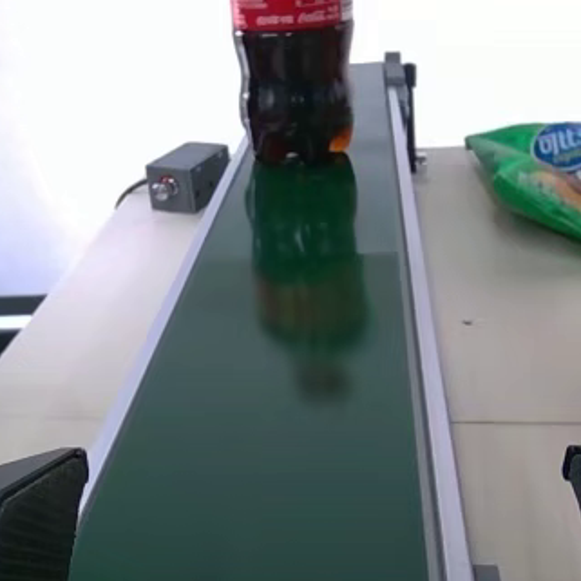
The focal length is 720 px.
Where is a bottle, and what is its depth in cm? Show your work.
Pixel: (288, 6)
Endpoints: (241, 63), (346, 63)
Apparent size = 346 - 241 = 105 px
Real size ~ 5.2 cm
Distance = focal length * real size / apparent size = 720 * 5.2 / 105 = 35.7 cm
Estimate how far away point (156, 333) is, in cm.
24.6
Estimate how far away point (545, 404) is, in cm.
30.0
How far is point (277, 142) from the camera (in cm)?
37.1
